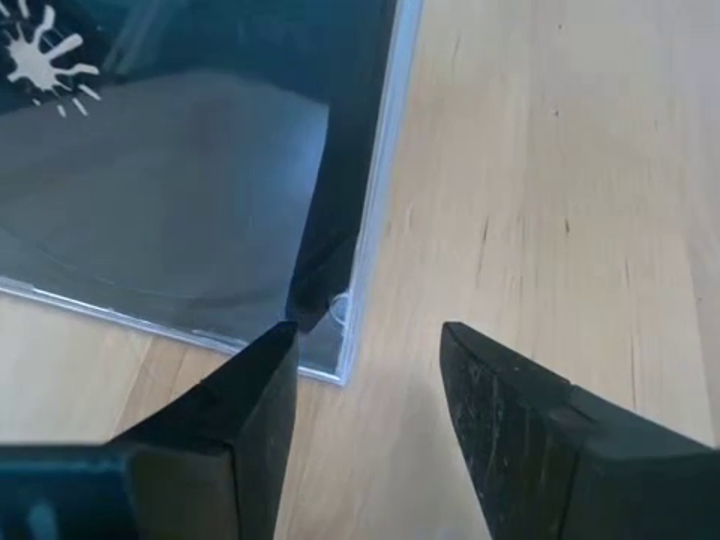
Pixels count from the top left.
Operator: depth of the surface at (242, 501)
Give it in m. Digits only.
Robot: 0.063
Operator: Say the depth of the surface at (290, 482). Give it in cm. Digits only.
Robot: 11.4
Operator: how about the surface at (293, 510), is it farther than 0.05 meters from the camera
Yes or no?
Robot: yes
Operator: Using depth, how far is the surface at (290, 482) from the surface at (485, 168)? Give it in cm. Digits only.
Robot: 11.1
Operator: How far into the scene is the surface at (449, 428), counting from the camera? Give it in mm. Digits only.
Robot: 121
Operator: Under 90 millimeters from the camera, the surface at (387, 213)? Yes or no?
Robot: no
